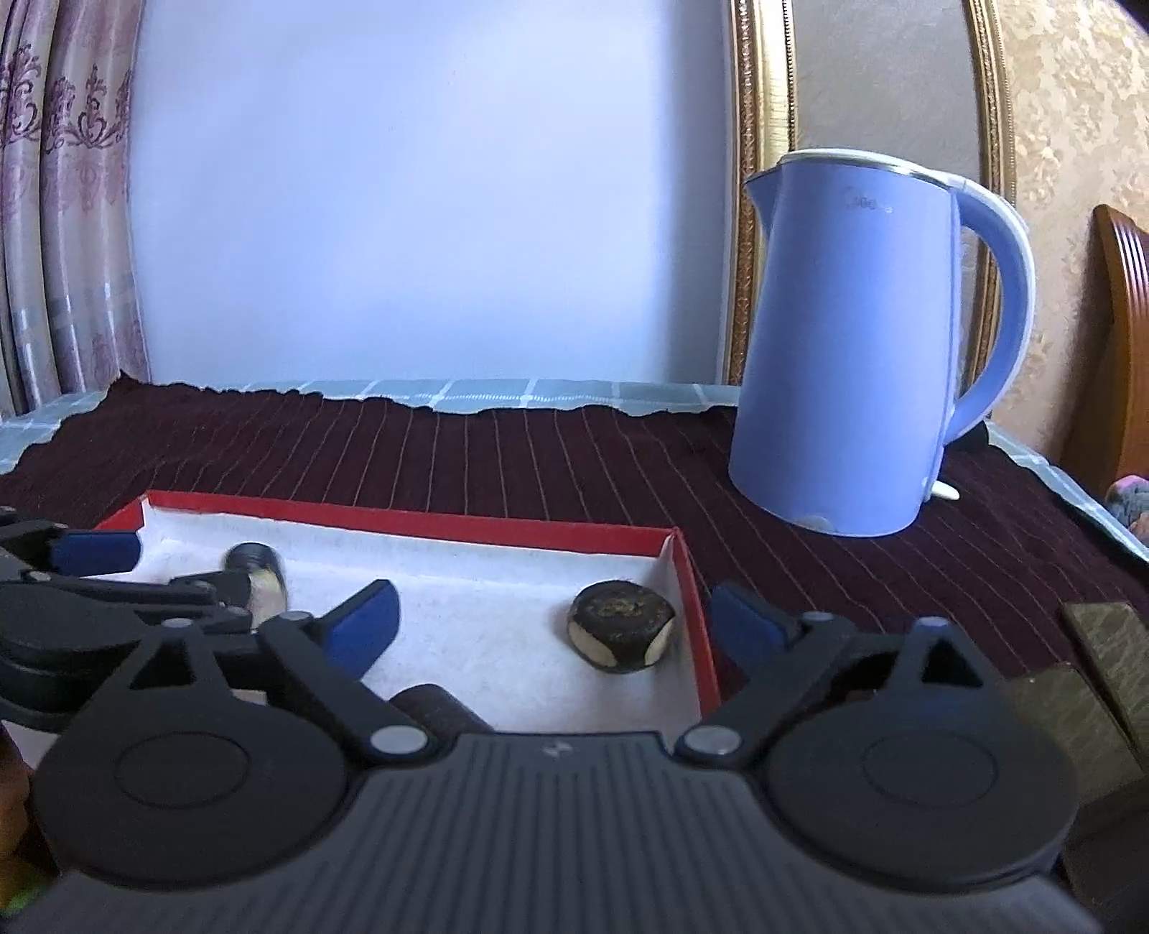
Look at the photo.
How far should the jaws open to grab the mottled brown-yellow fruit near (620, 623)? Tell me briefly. Best guess: 1.6 inches.
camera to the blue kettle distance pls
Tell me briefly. Its depth is about 11.1 inches.
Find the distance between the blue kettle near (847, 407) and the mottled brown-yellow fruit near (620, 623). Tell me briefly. Estimated: 7.6 inches.
